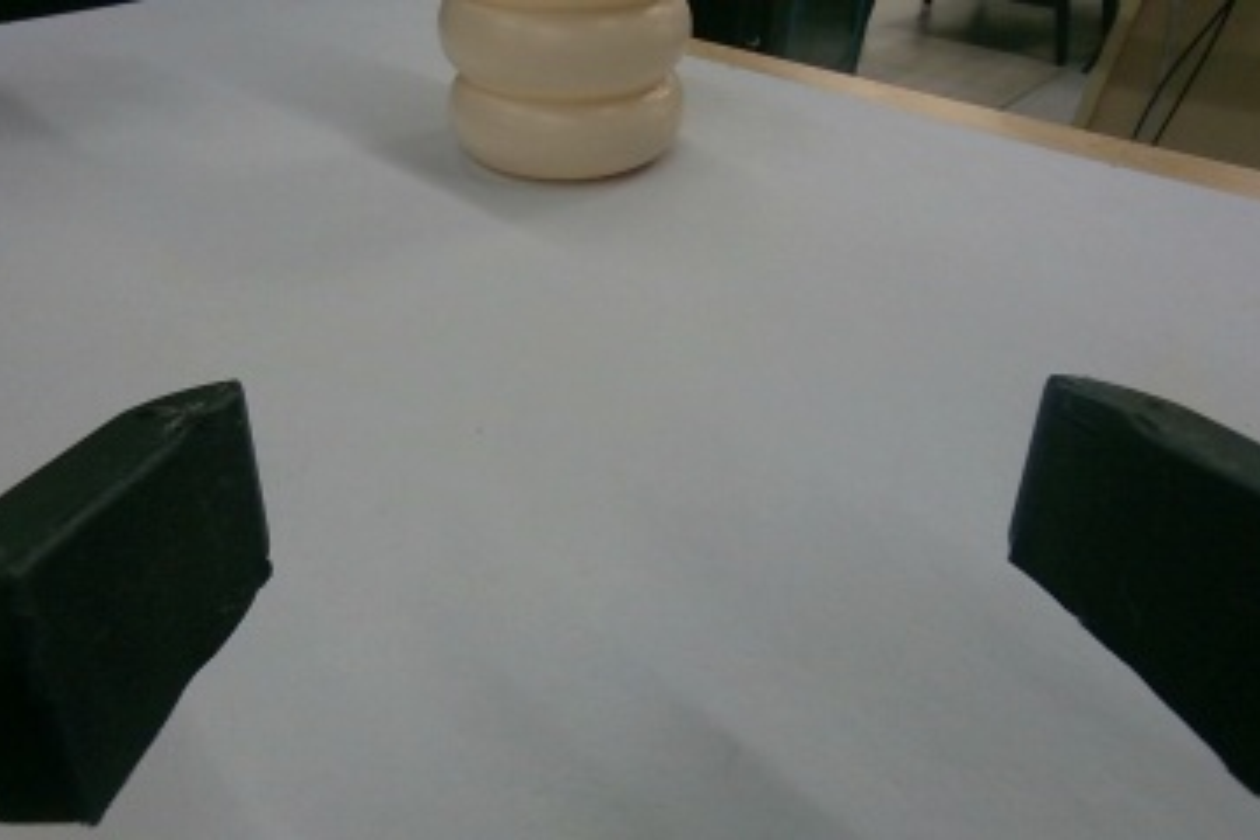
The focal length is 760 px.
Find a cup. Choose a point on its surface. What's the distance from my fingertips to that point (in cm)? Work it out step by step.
Where the fingertips would meet: at (643, 464), depth ≈ 11.2 cm
Cup: at (568, 85), depth ≈ 28.7 cm
Forward = object depth − fingertip depth = 28.7 − 11.2 = 17.5 cm
Right of the fingertips ≈ -1.4 cm
Down from the fingertips ≈ -13.3 cm
Straight-line distance = √(forward² + right² + down²) = √(17.5² + (-1.4)² + (-13.3)²) = 22.0 cm
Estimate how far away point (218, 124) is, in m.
0.368
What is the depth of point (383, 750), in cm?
13.6
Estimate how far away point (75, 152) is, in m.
0.341
